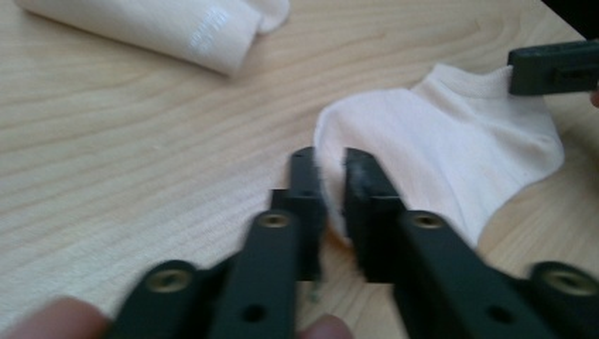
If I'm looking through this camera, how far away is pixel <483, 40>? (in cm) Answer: 27.1
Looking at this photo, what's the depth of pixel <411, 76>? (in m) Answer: 0.196
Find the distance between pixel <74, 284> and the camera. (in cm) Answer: 8.1
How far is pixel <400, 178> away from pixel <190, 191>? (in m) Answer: 0.082
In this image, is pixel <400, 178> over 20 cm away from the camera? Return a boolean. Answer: False
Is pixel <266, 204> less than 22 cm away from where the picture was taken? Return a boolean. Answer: True
